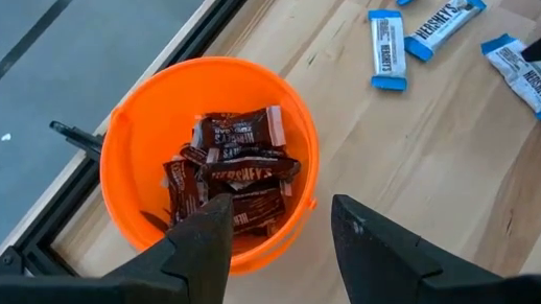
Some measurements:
**In a mirror-image copy of this picture, where would the candy bar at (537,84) be relative to the orange cup: right or left?**
left

**If the orange cup were in the middle of the frame, which direction, right or left, would the camera turn to put the candy bar there instead?**
right

